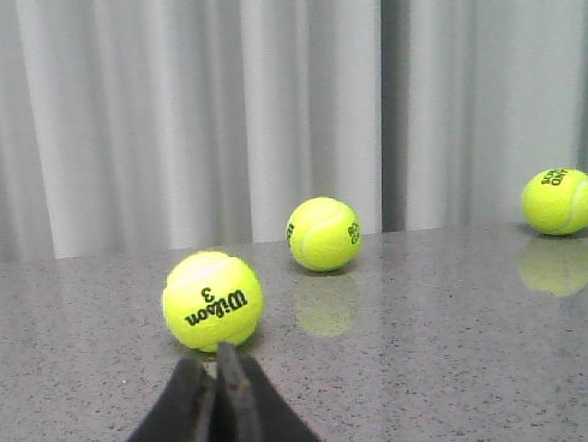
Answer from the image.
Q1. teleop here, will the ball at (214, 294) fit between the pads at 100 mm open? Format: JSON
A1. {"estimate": true}

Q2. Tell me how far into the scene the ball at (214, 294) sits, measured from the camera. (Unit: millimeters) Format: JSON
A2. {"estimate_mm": 370}

